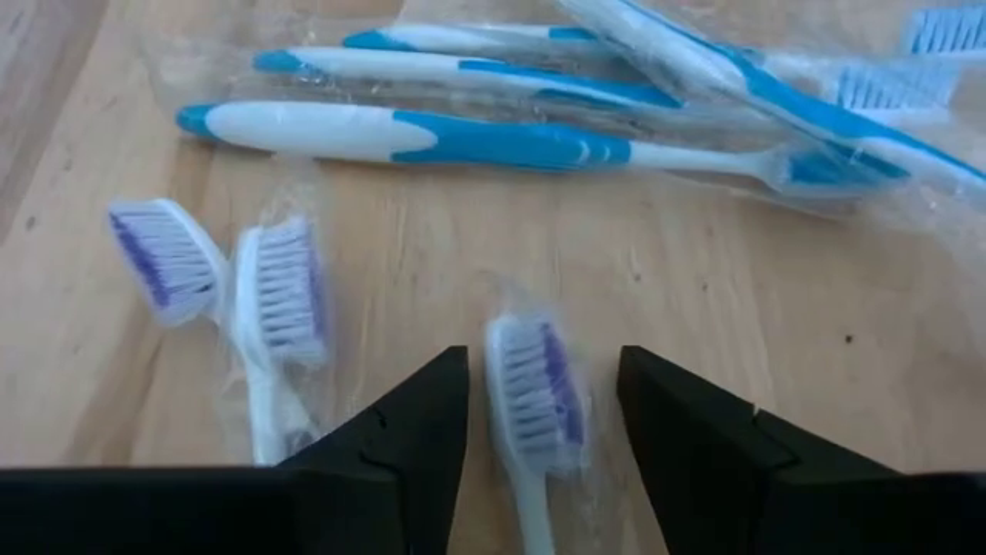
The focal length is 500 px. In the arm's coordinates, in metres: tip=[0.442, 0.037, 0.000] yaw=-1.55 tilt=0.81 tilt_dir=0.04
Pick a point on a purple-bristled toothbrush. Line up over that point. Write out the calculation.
Purple-bristled toothbrush: pixel (539, 415)
Going straight down, the gripper lands at: (543, 364)
Error right in the image ≈ -0.001 m
Error up in the image ≈ -0.012 m
Image right, in the arm's axes = (cos(yaw), sin(yaw)) = (cos(-1.55), sin(-1.55)) = (0.021, -1.000)
Image up, in the arm's axes = (-sin(yaw), cos(yaw)) = (1.000, 0.021)
Move = error right × image right + error up × image up = -0.001 × (0.021, -1.000) + (-0.012) × (1.000, 0.021) = (-0.012, 0.001) m
Goal = tip + move = (0.442, 0.037) + (-0.012, 0.001) = (0.430, 0.038) m
Distance to move = √((-0.012)² + 0.001²) = 0.012 m
Lined up to begin with (within 0.02 m)? 0.012 < 0.02, so yes
